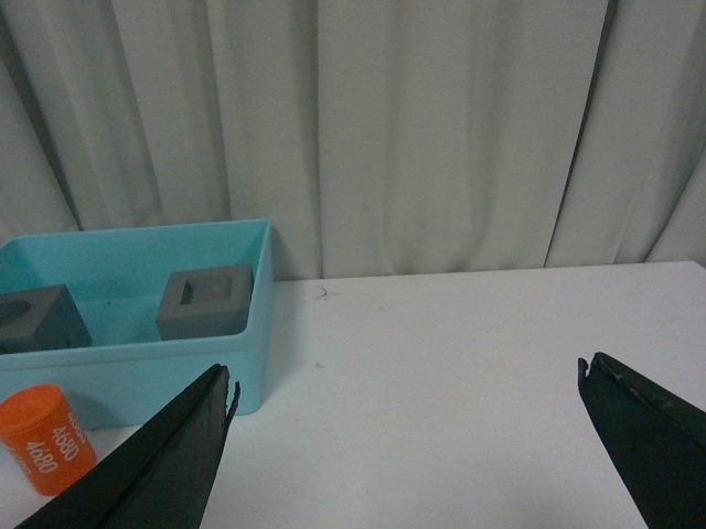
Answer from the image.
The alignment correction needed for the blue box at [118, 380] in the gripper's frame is 0.211 metres left and 0.201 metres down.
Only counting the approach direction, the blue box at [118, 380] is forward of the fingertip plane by 0.200 metres.
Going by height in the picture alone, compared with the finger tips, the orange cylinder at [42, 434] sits lower.
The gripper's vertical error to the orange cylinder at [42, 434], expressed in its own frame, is 0.197 metres down.
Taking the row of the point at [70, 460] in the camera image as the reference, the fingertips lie above it.
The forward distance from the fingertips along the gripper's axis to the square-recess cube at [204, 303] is 0.283 metres.
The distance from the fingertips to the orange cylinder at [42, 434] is 0.340 metres.
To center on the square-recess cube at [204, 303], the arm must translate left.
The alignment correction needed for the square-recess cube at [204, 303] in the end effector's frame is 0.157 metres left and 0.177 metres down.
